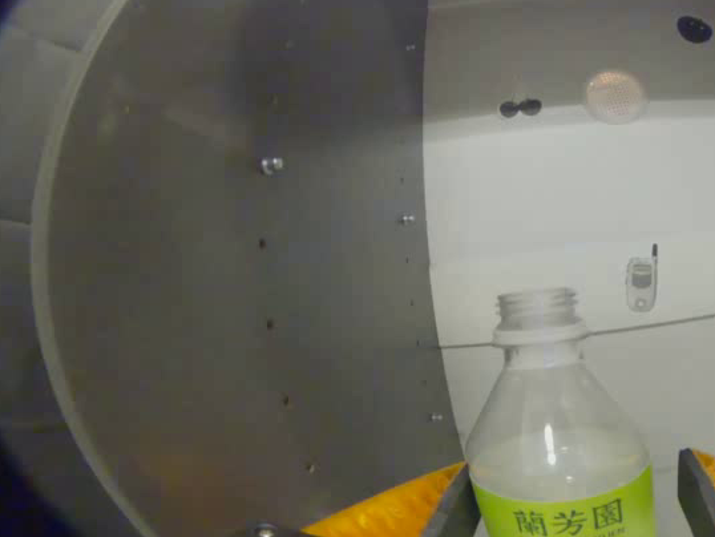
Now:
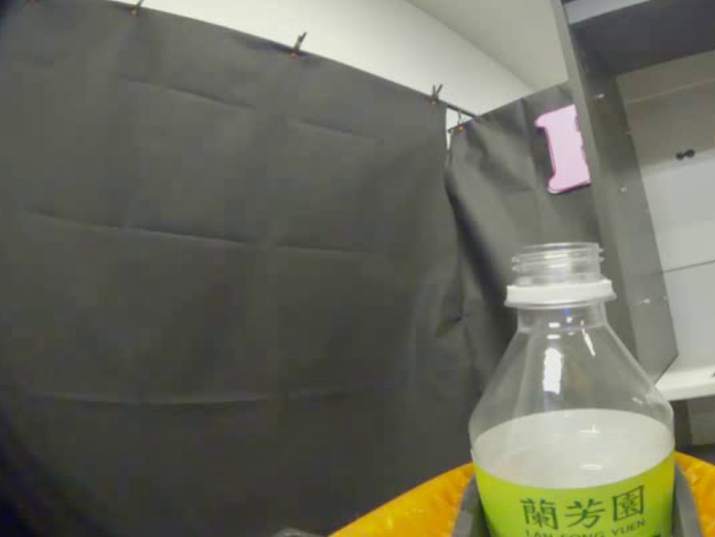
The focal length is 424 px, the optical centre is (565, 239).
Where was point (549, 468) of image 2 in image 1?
moved
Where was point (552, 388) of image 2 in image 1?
moved
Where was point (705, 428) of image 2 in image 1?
hidden
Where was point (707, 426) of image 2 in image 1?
hidden
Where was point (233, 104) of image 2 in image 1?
out of view
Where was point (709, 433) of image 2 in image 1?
hidden
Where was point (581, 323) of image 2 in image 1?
moved
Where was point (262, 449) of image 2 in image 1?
out of view
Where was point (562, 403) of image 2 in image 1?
moved
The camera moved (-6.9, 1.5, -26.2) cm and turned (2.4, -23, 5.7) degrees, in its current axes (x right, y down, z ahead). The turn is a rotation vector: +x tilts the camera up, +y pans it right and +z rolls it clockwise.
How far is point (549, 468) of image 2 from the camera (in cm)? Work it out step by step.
In image 1: it moved, so can't triangulate
Depth by eye ~ 9.4 cm
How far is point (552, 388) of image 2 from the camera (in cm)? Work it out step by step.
In image 1: it moved, so can't triangulate
Depth by eye ~ 10.6 cm
